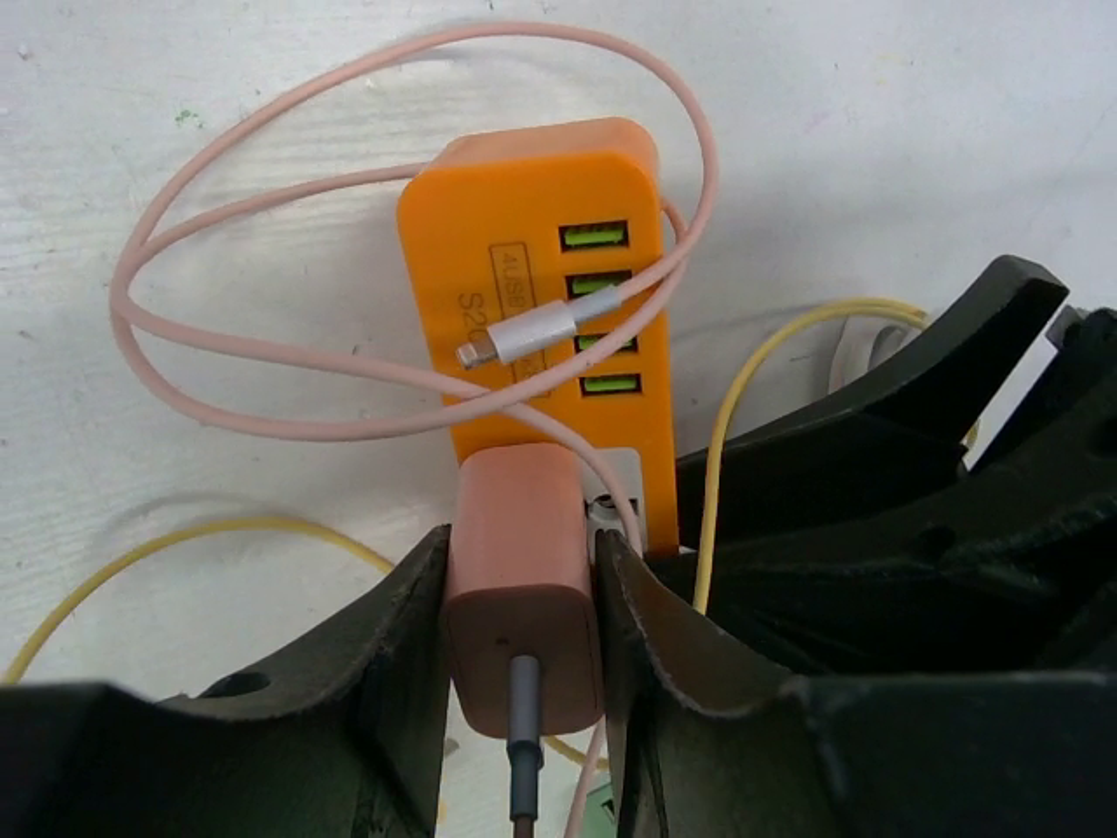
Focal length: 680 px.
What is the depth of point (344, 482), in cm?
19.9
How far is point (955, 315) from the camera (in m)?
0.167
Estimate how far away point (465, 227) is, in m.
0.130
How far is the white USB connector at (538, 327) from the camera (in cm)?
13.7
